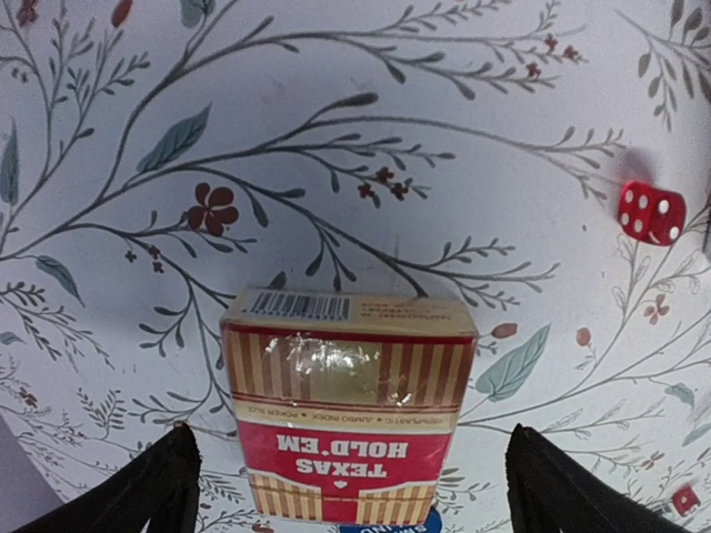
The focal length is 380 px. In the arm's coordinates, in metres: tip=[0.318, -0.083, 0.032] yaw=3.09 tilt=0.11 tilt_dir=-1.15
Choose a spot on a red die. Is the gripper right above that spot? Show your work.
Red die: pixel (650, 213)
Going straight down, the gripper lands at: (354, 431)
Error right in the picture: about 0.080 m
Error up in the picture: about 0.064 m
Picture right, in the arm's axes = (cos(yaw), sin(yaw)) = (cos(3.09), sin(3.09)) = (-0.999, 0.052)
Picture up, in the arm's axes = (-sin(yaw), cos(yaw)) = (-0.052, -0.999)
Move = error right * picture right + error up * picture up = 0.080 * (-0.999, 0.052) + 0.064 * (-0.052, -0.999) = (-0.083, -0.060) m
Target = tip + move = (0.318, -0.083) + (-0.083, -0.060) = (0.235, -0.143) m
Length of the move = sqrt((-0.083)^2 + (-0.060)^2) = 0.102 m
Lined up (within 0.02 m)? 0.102 >= 0.02, so no
